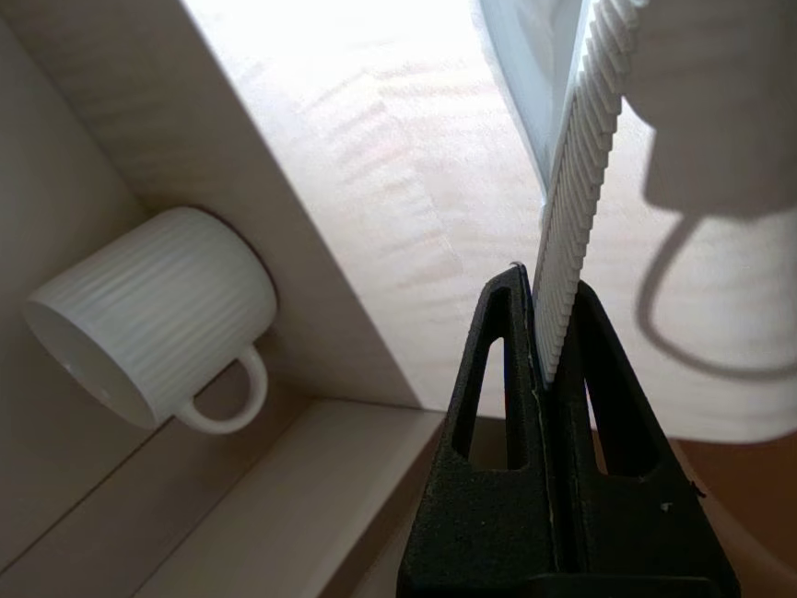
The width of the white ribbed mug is 12 centimetres.
